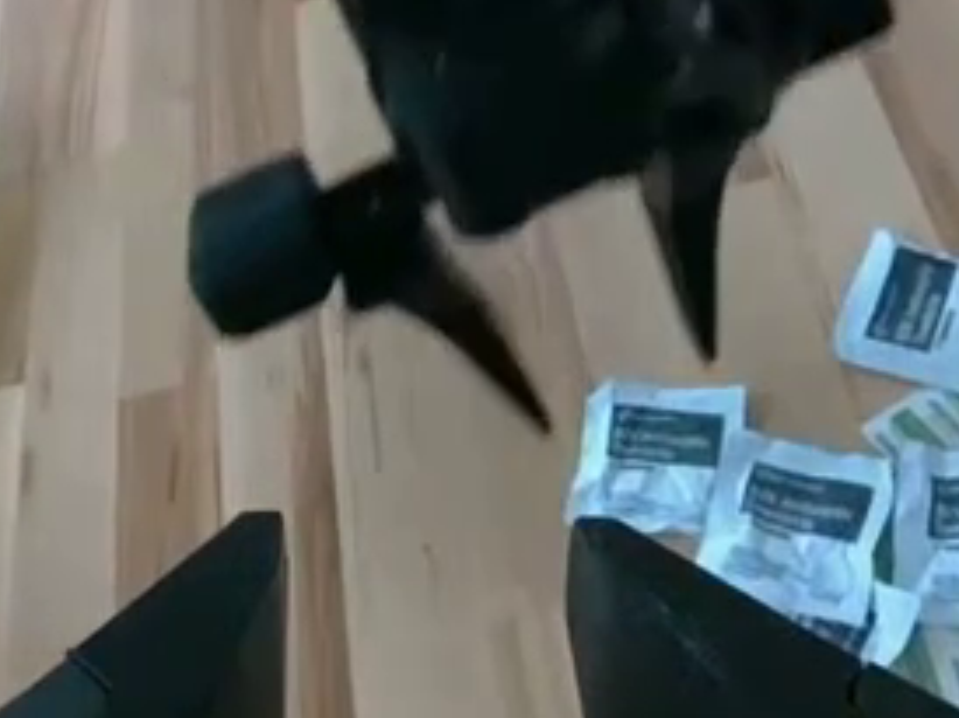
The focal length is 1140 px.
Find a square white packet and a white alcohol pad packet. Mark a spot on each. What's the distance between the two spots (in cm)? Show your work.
Square white packet: pixel (939, 316), depth: about 36.6 cm
White alcohol pad packet: pixel (799, 499), depth: about 35.3 cm
Gap across the image: about 7.7 cm
Depth gap = 36.6 - 35.3 = 1.3 cm
Distance = sqrt(gap across the image^2 + depth gap^2) = sqrt(7.7^2 + 1.3^2) = 7.8 cm
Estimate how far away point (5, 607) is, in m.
0.430
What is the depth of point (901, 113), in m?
0.409
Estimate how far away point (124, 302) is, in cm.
48.3
